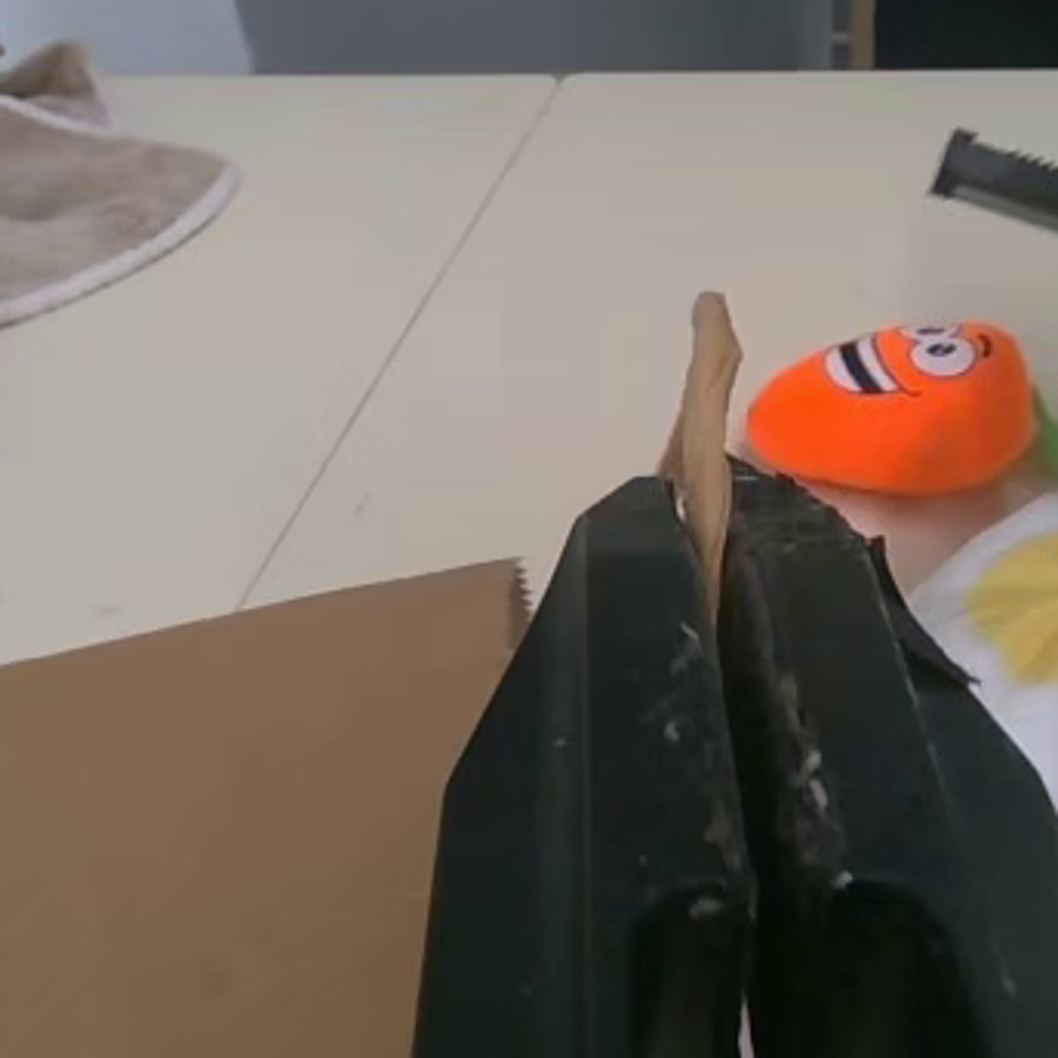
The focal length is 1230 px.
How long is it, the orange carrot plush toy, in meters? A rough figure will do. approx. 0.09 meters
Edge to edge, how wide is the orange carrot plush toy, in meters? A rough figure will do. approx. 0.06 meters
what is distance of the orange carrot plush toy to the camera
In meters, please. A rough figure will do. approx. 0.39 meters
